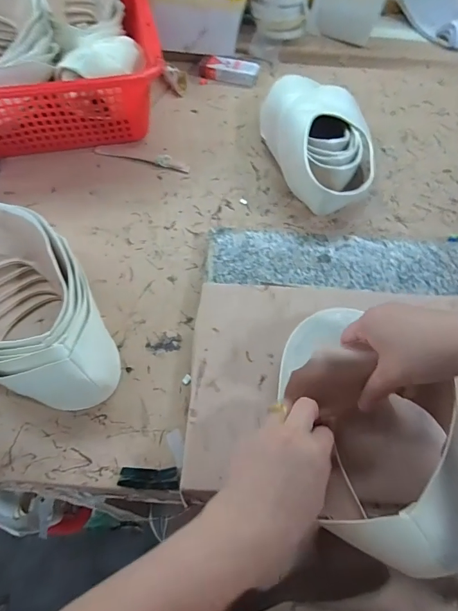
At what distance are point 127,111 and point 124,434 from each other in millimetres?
427

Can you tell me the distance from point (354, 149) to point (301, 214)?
0.11 metres

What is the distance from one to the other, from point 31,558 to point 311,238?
97.6 cm

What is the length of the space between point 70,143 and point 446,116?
617mm

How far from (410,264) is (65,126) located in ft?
1.61

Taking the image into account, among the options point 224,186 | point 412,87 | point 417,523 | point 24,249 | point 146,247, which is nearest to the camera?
point 417,523

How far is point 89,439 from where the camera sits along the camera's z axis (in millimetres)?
367

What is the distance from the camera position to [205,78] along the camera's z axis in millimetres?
670

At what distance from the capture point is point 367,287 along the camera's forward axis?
0.44 meters

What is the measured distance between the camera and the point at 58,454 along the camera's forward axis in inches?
14.12

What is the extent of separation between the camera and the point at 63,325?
1.153 ft

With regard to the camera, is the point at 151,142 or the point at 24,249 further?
the point at 151,142

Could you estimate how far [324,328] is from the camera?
38.0 cm

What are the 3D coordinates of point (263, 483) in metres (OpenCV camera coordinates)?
(0.024, 0.123, 0.265)

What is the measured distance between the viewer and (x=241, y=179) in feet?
1.81

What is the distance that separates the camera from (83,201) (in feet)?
1.72

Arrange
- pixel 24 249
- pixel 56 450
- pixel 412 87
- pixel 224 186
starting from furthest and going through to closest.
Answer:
pixel 412 87 → pixel 224 186 → pixel 24 249 → pixel 56 450

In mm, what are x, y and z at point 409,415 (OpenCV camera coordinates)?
(172, 105, 360)

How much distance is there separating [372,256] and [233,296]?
18.3 cm

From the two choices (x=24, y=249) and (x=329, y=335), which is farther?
(x=24, y=249)

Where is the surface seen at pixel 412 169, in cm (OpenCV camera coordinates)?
(28.0, -20.7, 56.9)

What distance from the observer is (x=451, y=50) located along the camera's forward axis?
0.69m

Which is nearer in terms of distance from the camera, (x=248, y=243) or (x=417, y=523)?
(x=417, y=523)
